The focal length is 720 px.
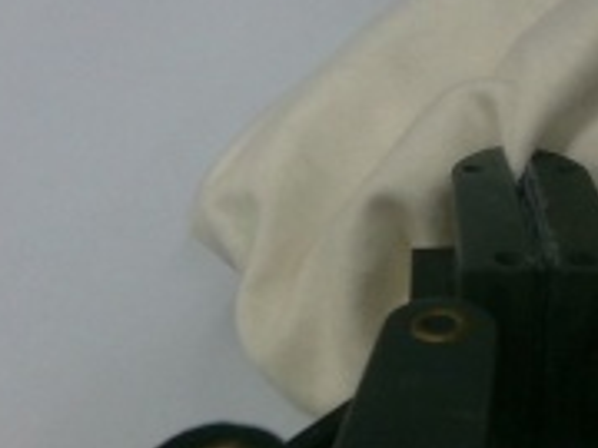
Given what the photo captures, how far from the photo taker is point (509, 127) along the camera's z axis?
104 mm

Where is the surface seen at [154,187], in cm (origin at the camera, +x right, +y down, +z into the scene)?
(-4.0, -1.1, 21.9)

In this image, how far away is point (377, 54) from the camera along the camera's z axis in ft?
0.50

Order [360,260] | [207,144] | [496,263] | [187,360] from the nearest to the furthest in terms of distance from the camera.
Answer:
[496,263], [360,260], [187,360], [207,144]

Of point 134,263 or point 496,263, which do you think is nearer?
point 496,263

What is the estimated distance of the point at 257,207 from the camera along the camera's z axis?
16.3 centimetres

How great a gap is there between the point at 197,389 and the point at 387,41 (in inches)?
3.81

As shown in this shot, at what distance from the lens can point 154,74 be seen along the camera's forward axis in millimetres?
236

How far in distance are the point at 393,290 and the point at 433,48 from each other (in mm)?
52

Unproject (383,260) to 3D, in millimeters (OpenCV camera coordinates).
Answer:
(15, 6, 125)

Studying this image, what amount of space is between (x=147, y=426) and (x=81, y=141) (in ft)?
0.31

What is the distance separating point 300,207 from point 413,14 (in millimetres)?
48

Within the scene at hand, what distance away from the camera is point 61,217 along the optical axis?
0.755 ft

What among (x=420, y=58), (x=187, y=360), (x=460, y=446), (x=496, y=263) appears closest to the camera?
(x=460, y=446)

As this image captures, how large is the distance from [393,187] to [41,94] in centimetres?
17.0

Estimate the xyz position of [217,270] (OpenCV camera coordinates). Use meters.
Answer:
(-0.020, 0.012, 0.199)

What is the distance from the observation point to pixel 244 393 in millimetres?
183

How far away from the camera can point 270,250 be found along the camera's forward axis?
6.11 inches

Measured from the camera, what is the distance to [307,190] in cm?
15.4

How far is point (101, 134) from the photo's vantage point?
0.24 m

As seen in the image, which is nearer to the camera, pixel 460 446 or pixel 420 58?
pixel 460 446

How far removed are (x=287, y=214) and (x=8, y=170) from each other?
12.7 cm

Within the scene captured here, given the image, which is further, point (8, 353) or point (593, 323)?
point (8, 353)
